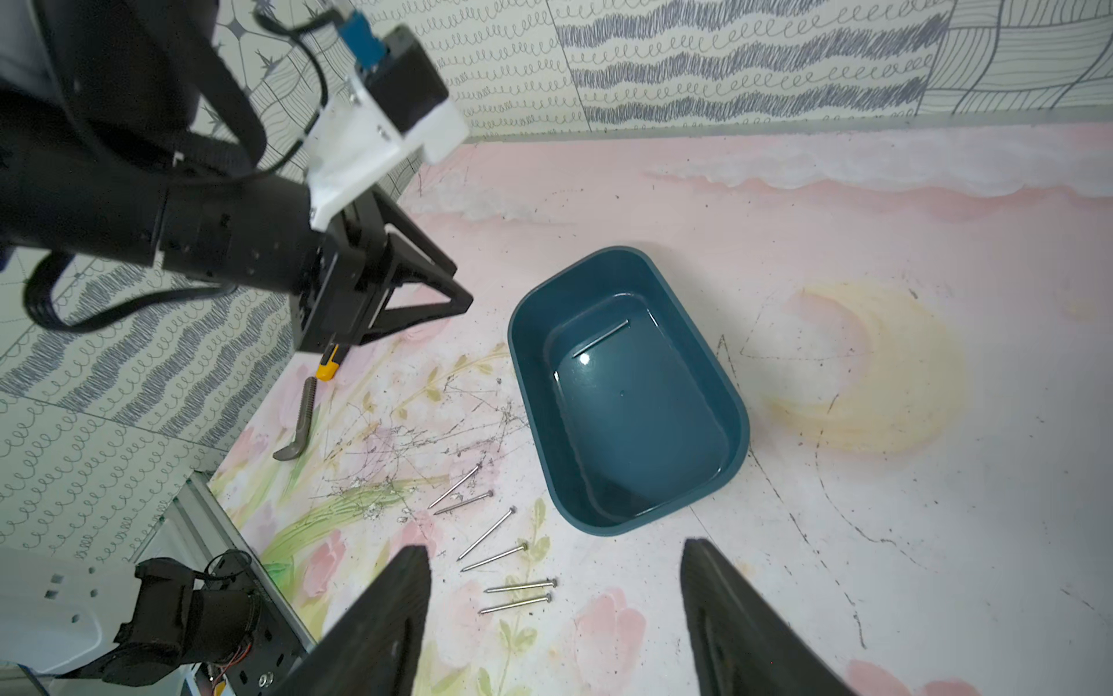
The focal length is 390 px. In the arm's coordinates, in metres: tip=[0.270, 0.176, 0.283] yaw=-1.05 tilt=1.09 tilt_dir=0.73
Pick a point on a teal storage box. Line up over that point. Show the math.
Teal storage box: at (530, 361)
Where the gripper would land: (682, 601)
Offset right in the image ≈ -0.118 m
Offset up in the image ≈ 0.205 m
Image right, in the arm's axes = (cos(yaw), sin(yaw)) = (cos(-1.05), sin(-1.05)) = (0.498, -0.867)
Image up, in the arm's axes = (-sin(yaw), cos(yaw)) = (0.867, 0.498)
Move = offset right × image right + offset up × image up = -0.118 × (0.498, -0.867) + 0.205 × (0.867, 0.498) = (0.119, 0.204) m
Goal = tip + move = (0.270, 0.176) + (0.119, 0.204) = (0.389, 0.380) m
Distance to move = √(0.119² + 0.204²) = 0.236 m
Lined up already (within 0.02 m)? 0.236 ≥ 0.02, so no
